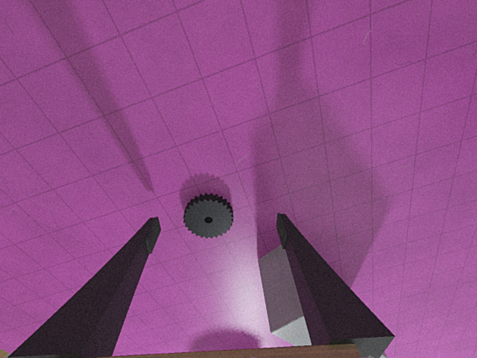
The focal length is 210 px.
The gear at 208,209 — how far ahead of the fingertips along the approach axis?
Answer:
about 0.5 centimeters
How far is it, along the gripper's heading, from the fingertips to the spot at 115,189?
Answer:
about 1.4 centimeters
How close are the fingertips to the spot at 38,135, distance-wise?
Answer:
about 13.8 centimeters
What's the approach distance from the fingertips to the spot at 124,28?
Answer:
about 1.5 centimeters
Looking at the image, how far left or right of the fingertips is the gear at 208,209?
Answer:
left by 0.8 centimeters
